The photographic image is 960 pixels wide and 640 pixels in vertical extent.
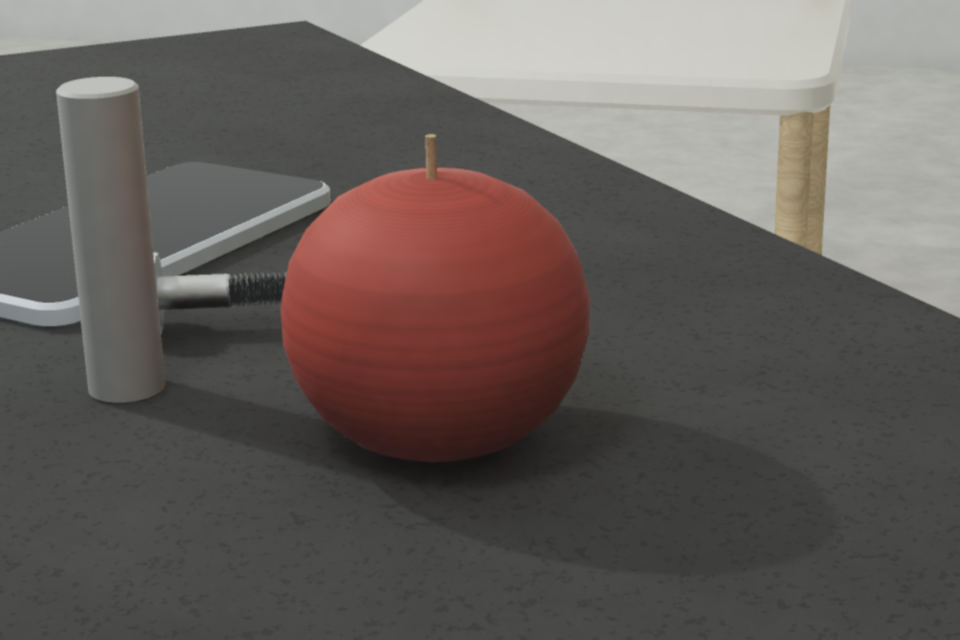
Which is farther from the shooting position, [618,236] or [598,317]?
[618,236]

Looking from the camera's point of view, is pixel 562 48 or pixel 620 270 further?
pixel 562 48

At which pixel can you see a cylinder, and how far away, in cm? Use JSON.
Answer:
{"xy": [112, 238], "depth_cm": 44.0}

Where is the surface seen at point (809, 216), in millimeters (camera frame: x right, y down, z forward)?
(356, -112, 1867)

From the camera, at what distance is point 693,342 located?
49.1 centimetres

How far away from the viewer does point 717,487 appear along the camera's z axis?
40.6 centimetres

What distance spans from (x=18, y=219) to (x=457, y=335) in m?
0.280

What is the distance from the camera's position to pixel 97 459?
1.399 feet

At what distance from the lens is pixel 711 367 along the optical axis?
474 mm

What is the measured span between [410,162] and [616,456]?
272 mm

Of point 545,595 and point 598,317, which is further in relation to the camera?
point 598,317

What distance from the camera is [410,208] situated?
393mm

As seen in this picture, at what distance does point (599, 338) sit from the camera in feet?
1.626

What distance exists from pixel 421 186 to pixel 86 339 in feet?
0.362

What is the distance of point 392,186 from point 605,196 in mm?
230

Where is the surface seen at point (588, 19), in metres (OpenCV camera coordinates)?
(0.106, -0.294, 1.691)

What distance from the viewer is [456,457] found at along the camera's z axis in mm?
406

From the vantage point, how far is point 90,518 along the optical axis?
1.303 ft
